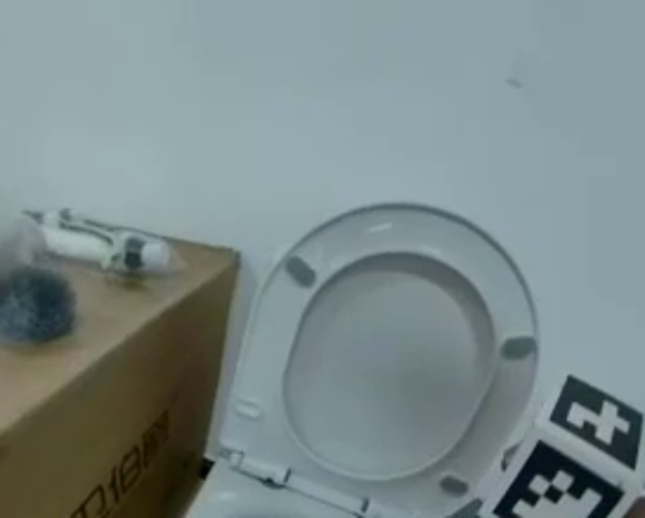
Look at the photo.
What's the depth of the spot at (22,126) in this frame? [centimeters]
Around 67.4 cm

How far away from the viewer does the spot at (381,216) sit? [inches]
Around 16.7 in

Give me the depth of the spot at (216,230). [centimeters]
Around 67.7 cm

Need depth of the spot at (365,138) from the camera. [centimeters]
Around 62.4 cm

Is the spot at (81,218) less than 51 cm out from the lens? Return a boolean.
False

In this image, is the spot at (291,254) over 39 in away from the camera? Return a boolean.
False

